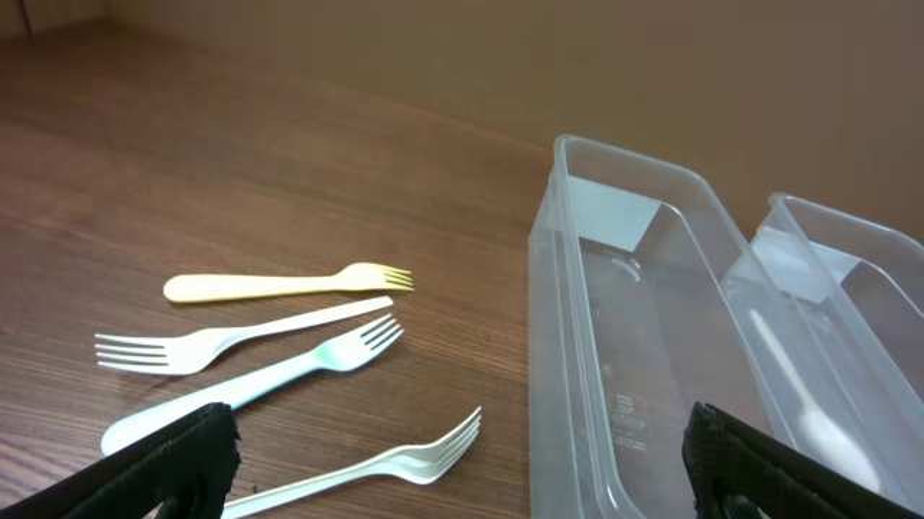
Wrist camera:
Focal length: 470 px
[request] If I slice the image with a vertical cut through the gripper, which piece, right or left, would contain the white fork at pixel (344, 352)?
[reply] left
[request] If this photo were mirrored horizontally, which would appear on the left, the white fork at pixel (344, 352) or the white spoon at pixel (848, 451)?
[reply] the white spoon
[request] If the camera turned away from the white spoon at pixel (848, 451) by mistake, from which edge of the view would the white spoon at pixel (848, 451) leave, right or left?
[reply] right
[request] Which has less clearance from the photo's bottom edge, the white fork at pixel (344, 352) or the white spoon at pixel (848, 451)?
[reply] the white spoon
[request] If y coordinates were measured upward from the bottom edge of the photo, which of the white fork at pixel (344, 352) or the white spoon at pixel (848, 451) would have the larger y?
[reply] the white fork
